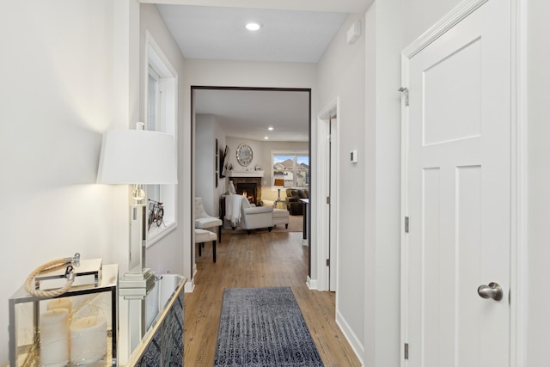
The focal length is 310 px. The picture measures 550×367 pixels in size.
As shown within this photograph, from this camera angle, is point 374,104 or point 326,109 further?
point 326,109

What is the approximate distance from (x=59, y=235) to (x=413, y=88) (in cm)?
182

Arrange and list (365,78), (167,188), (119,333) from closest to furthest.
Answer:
(119,333), (365,78), (167,188)

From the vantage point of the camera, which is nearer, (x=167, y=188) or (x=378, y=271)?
(x=378, y=271)

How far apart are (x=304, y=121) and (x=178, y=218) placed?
15.4ft

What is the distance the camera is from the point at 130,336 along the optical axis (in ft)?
3.69

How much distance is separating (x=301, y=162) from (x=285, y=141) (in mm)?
944

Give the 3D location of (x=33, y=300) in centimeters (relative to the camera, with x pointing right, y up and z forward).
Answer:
(-67, -32, 85)

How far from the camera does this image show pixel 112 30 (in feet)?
5.54

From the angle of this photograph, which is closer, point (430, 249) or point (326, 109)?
point (430, 249)

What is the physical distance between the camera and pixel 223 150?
837 centimetres

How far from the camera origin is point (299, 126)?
7.90 m

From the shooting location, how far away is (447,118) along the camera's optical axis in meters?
1.38

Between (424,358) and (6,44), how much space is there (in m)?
2.17

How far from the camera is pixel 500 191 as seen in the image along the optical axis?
1089 mm

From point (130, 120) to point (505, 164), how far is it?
1.77 meters

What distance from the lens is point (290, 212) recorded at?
10.4 meters

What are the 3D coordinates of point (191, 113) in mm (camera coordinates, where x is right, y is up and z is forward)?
(-998, 829, 3652)

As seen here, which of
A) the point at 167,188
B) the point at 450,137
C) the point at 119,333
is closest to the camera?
the point at 119,333

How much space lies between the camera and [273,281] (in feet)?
12.9

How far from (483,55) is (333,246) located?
8.71 feet

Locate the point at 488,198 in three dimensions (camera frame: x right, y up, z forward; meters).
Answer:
(0.79, -0.06, 1.14)

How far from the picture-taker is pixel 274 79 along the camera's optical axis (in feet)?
12.1
